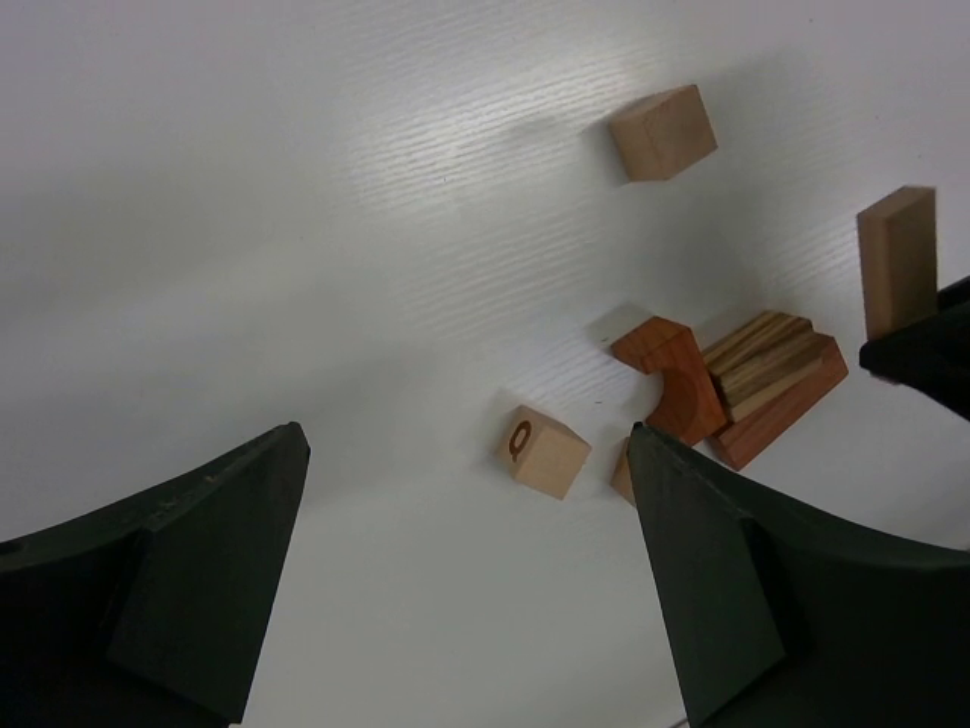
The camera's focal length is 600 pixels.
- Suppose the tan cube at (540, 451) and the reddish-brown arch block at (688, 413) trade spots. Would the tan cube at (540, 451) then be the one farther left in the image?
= no
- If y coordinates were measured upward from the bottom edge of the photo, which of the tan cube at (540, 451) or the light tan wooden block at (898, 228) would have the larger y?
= the light tan wooden block
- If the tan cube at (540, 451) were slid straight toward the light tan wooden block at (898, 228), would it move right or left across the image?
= right
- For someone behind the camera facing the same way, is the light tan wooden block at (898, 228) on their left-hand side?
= no
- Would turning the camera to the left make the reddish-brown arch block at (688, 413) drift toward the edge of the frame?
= yes
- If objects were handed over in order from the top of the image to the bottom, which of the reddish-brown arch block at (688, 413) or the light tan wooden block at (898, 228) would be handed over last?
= the reddish-brown arch block
